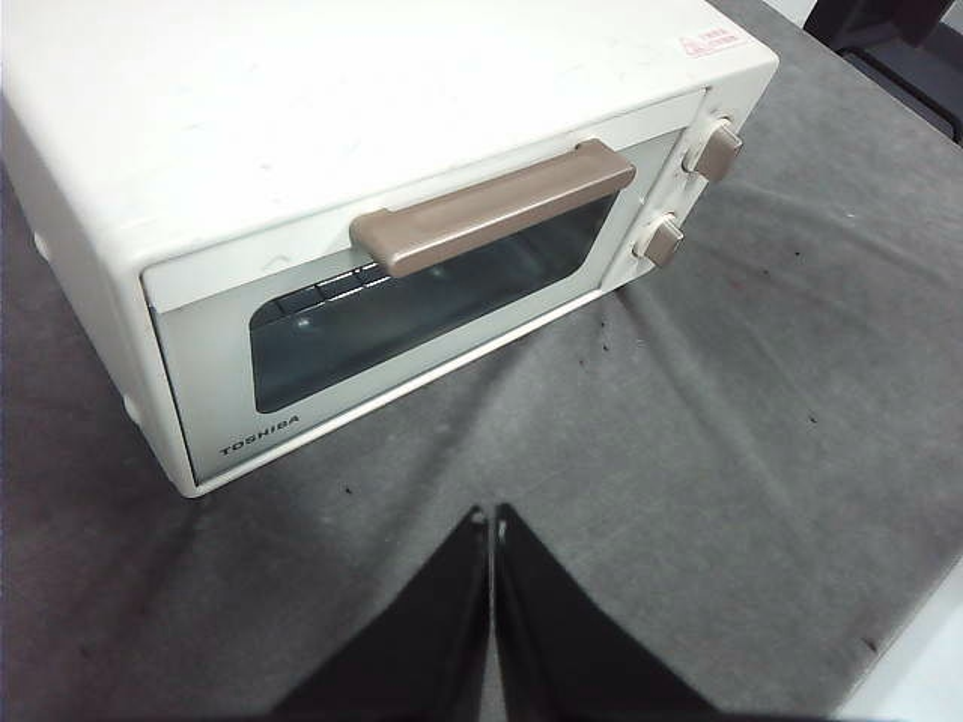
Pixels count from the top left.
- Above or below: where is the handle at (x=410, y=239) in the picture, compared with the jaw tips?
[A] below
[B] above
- B
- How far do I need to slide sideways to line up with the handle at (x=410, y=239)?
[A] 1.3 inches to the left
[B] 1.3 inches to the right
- A
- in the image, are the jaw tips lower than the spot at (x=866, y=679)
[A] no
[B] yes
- A
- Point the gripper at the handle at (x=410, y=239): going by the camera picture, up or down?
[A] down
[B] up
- B
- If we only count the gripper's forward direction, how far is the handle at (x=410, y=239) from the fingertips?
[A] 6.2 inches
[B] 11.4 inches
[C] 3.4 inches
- A
